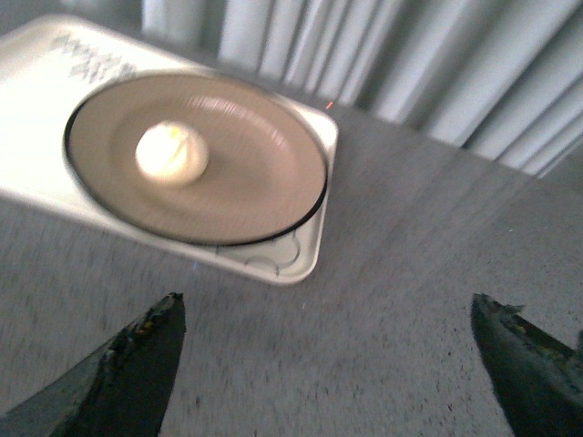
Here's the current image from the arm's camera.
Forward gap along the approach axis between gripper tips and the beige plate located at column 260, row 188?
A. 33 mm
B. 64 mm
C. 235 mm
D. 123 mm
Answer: C.
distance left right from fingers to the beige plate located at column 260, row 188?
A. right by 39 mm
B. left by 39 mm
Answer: B.
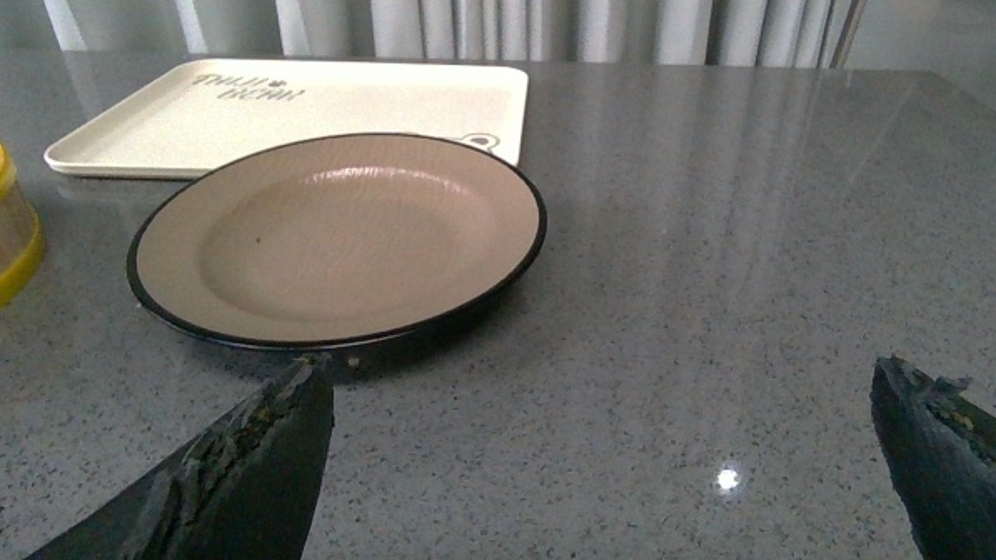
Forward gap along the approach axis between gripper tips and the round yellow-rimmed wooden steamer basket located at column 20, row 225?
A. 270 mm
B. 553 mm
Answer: A.
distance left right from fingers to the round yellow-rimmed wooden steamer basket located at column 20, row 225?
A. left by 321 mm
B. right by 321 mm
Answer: A.
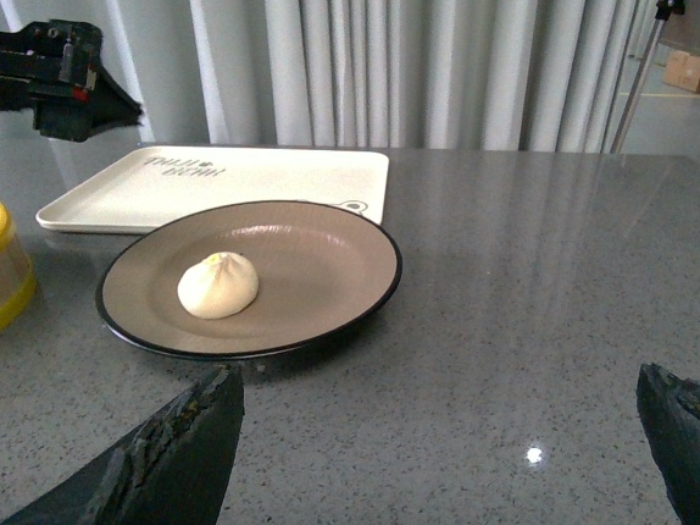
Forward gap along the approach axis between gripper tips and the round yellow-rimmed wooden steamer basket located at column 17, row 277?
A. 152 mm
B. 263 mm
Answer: B.
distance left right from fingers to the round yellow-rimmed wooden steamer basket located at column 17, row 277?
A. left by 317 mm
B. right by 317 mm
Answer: A.
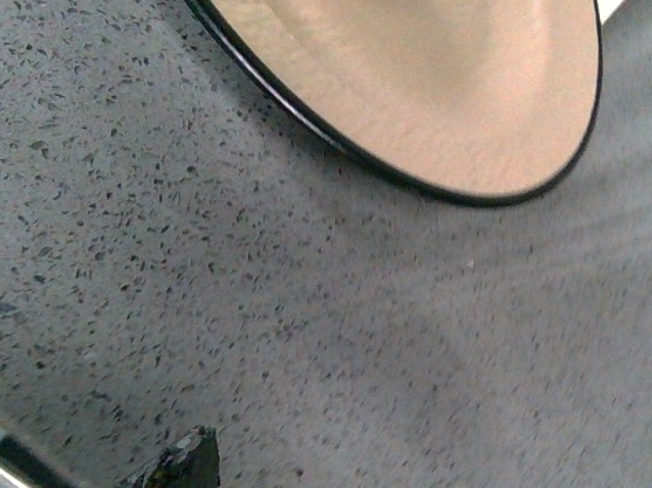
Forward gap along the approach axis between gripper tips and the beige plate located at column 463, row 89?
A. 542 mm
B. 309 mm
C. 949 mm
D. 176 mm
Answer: D.
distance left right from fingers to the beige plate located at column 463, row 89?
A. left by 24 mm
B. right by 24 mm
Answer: B.
